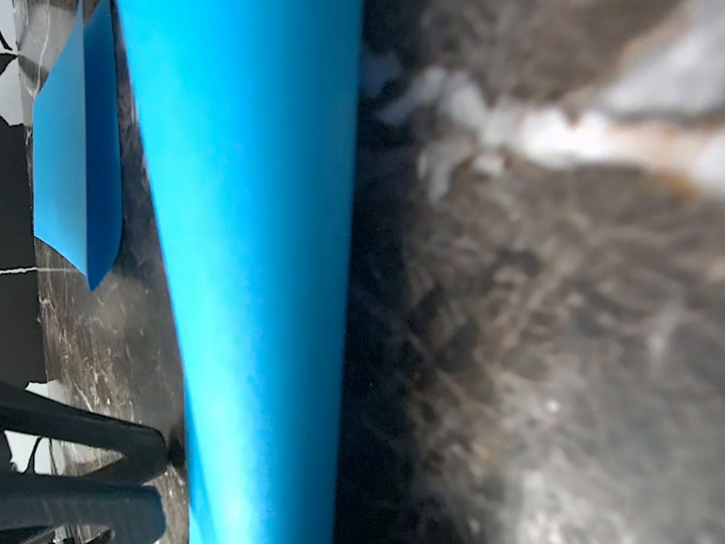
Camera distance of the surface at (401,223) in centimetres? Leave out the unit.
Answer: 7.5
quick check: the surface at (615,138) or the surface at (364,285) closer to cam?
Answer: surface at (615,138)
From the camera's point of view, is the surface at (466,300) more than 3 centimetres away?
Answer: yes
